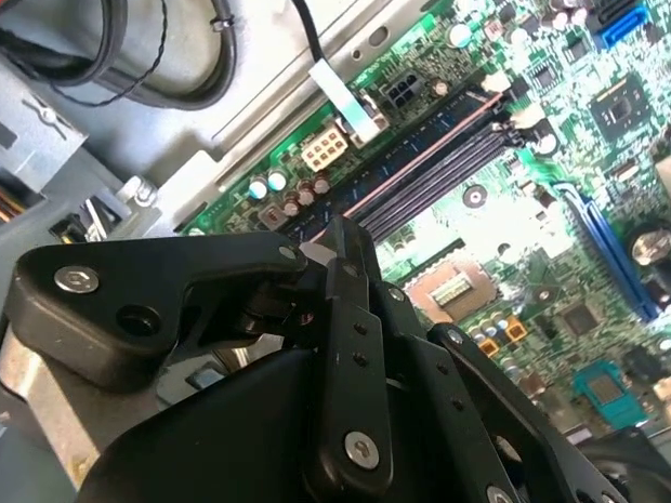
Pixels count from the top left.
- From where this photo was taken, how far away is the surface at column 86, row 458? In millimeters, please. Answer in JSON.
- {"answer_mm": 59}
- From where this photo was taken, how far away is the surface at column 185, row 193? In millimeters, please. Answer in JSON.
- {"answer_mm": 210}
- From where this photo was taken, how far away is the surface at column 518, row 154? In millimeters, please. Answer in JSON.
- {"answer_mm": 201}
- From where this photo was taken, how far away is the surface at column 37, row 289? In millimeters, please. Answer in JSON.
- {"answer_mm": 63}
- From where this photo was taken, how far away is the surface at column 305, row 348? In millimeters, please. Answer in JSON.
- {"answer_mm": 91}
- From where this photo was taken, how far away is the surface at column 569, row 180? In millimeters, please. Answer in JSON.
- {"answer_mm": 207}
